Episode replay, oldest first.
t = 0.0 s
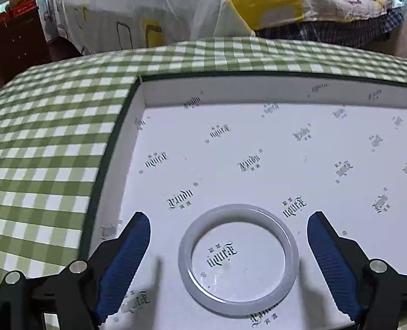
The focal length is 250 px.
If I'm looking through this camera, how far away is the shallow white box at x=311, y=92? Depth: 227 millimeters.
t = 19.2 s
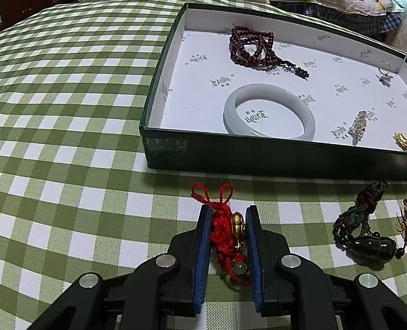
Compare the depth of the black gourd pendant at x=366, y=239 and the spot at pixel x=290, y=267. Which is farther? the black gourd pendant at x=366, y=239
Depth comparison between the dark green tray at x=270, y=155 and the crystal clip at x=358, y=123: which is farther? My answer is the crystal clip.
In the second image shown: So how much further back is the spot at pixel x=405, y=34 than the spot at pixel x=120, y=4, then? About 762 millimeters further away.
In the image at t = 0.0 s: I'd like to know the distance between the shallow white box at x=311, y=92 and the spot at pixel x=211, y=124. roughly 107 millimeters
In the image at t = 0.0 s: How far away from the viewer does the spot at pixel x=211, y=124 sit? Approximately 219 millimeters.
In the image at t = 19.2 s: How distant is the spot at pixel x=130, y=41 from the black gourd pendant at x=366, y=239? Best guess: 283 millimeters.
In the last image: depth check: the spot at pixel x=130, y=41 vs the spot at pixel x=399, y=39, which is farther The spot at pixel x=399, y=39 is the farther one.
